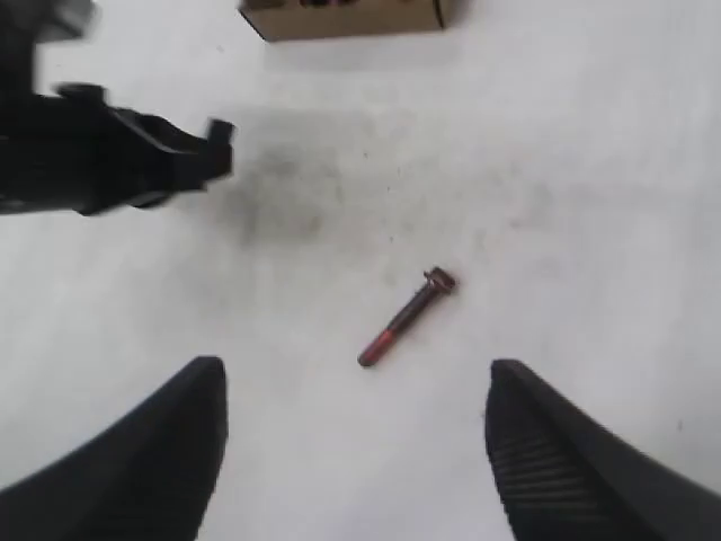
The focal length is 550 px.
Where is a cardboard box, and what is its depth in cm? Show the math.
Pixel: (339, 17)
Endpoints: (246, 21), (454, 21)
Apparent size = 454 − 246 = 208 px
Real size ≈ 15.9 cm
Distance = focal length × real size ÷ apparent size = 550 × 15.9 ÷ 208 = 42.0 cm
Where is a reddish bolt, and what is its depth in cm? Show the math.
Pixel: (406, 317)
Endpoints: (357, 357), (448, 273)
Apparent size = √((448 − 357)² + (357 − 273)²) = 124 px
Real size ≈ 7.4 cm
Distance = focal length × real size ÷ apparent size = 550 × 7.4 ÷ 124 = 32.8 cm
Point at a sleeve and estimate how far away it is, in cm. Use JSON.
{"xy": [220, 148], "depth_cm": 34.9}
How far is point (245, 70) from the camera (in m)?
0.454
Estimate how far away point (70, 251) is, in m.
0.456
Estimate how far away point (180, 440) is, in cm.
9.1
